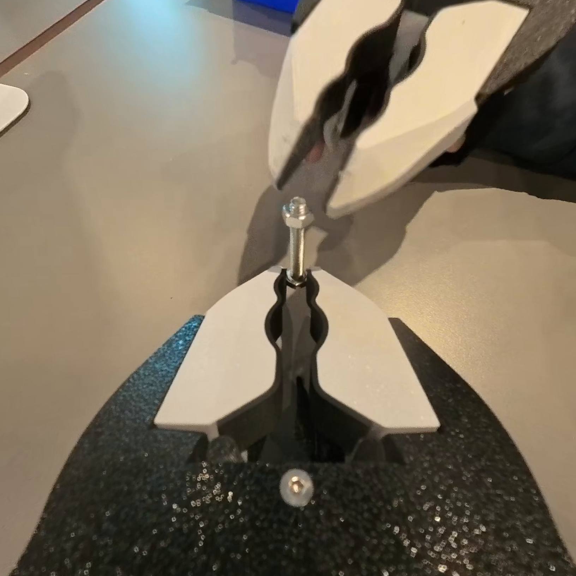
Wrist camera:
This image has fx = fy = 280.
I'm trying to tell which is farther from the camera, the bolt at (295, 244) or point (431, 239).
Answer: point (431, 239)
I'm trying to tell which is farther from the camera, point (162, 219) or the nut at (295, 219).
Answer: point (162, 219)
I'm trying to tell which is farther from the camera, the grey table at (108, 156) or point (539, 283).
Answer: the grey table at (108, 156)
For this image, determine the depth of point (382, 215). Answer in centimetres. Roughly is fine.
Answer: 19 centimetres
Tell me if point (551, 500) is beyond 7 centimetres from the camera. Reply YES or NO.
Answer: YES
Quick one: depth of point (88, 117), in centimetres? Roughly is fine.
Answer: 25 centimetres
